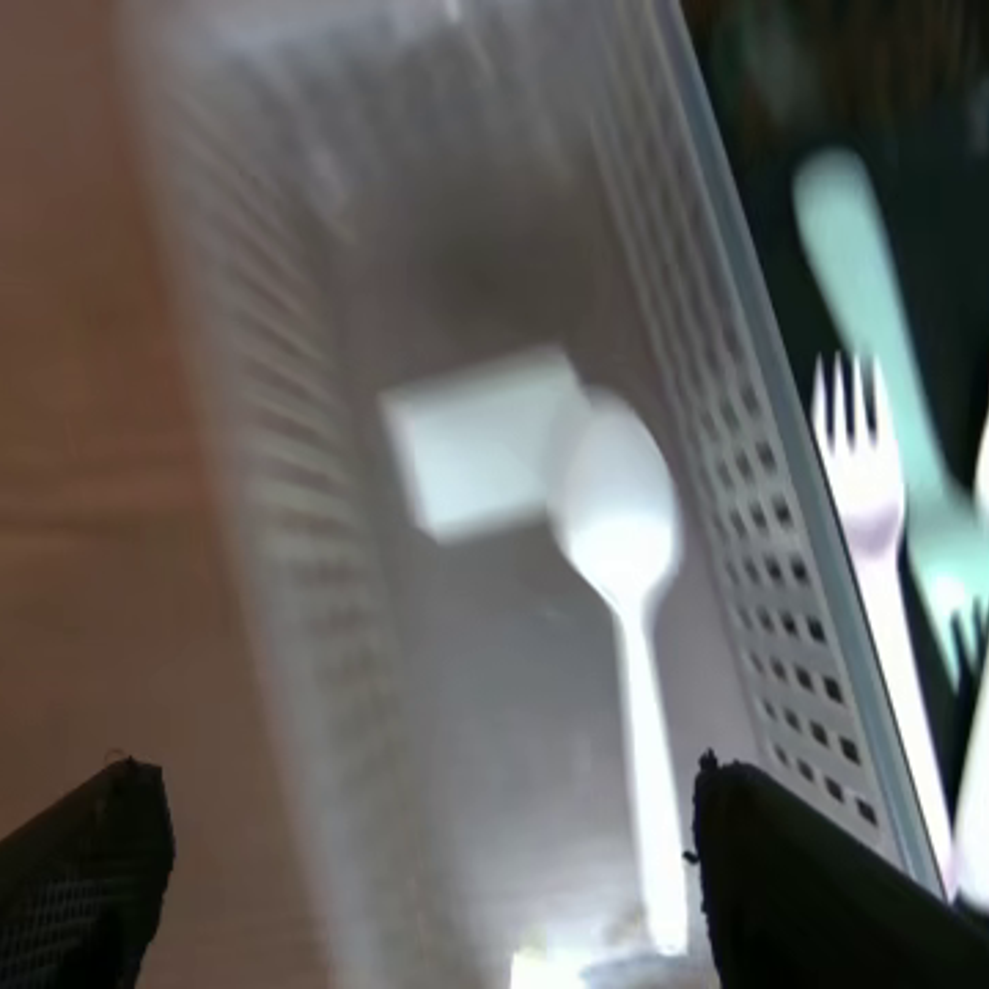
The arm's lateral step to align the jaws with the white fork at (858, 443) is 13cm right.
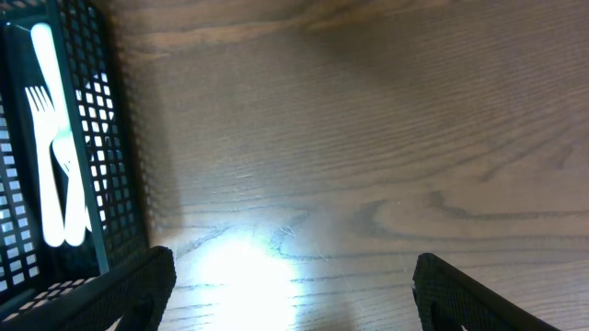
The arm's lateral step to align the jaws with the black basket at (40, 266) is 25cm left.
